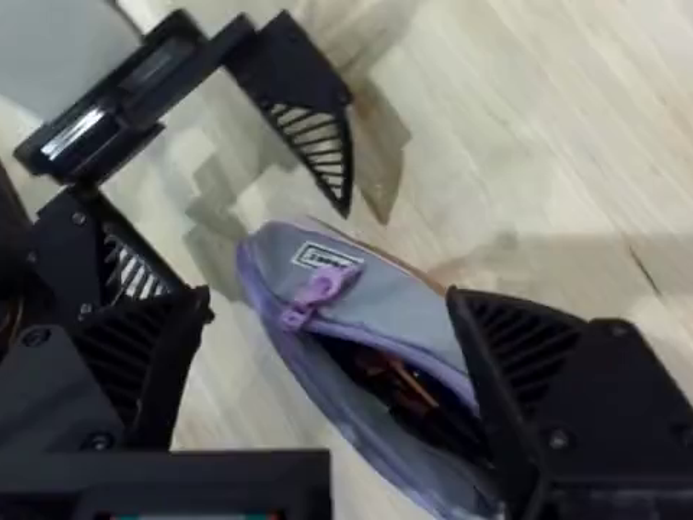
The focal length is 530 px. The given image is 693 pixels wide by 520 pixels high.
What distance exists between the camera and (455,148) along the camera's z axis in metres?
0.341

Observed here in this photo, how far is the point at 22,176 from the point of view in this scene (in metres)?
0.450

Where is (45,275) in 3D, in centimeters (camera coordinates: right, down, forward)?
(-14.8, 0.7, 25.3)

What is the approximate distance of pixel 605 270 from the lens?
1.047 feet

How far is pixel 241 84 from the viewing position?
23.7cm

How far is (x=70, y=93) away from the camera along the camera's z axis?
0.219m

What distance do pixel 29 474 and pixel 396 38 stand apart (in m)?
0.326

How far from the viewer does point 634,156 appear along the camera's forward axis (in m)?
0.312

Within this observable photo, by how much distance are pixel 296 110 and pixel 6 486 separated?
0.671ft

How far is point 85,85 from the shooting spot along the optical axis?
0.221 metres

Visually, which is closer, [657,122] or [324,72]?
[324,72]

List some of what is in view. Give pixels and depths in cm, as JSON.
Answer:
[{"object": "orange pen", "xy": [416, 384], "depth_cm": 29.4}]

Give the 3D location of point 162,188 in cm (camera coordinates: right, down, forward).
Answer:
(-14.4, -5.6, 40.8)

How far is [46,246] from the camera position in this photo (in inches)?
9.88

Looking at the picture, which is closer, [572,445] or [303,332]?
[572,445]

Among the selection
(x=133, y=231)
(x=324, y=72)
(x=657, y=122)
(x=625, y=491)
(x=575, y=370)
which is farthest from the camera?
(x=657, y=122)

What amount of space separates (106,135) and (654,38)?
301 millimetres

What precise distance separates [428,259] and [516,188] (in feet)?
0.230
